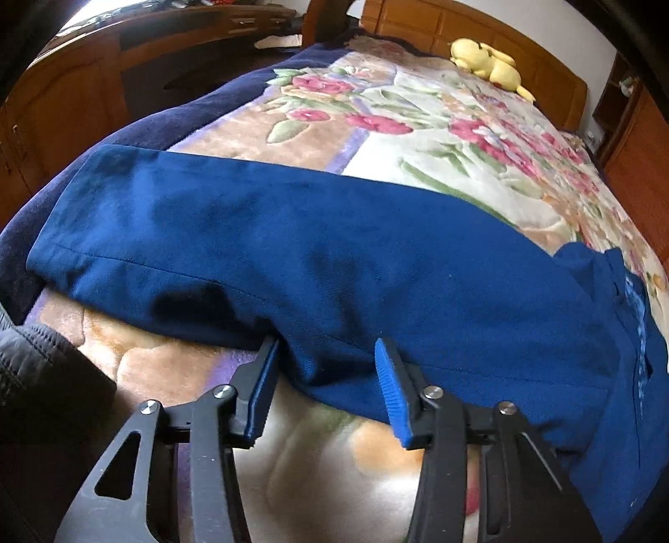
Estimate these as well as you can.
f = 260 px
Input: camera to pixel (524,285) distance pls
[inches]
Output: 4.6 in
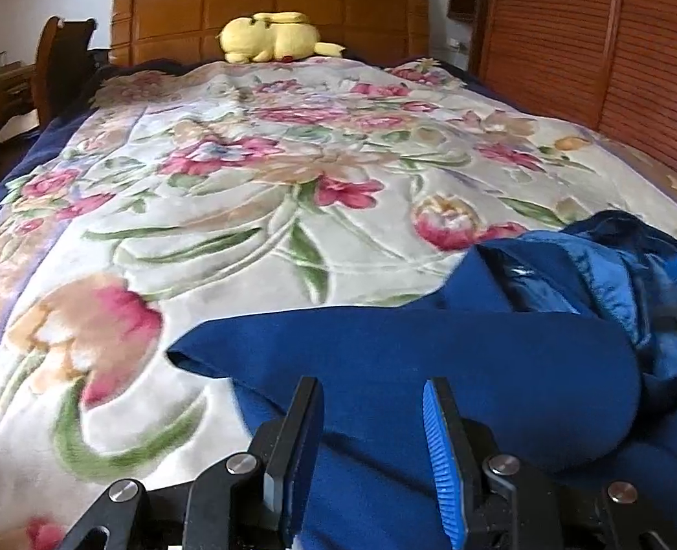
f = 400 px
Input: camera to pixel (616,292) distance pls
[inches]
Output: 10.9 in
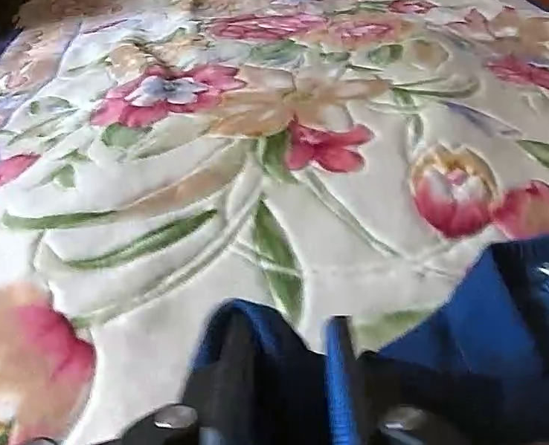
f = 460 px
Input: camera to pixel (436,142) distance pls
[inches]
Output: 16.8 in
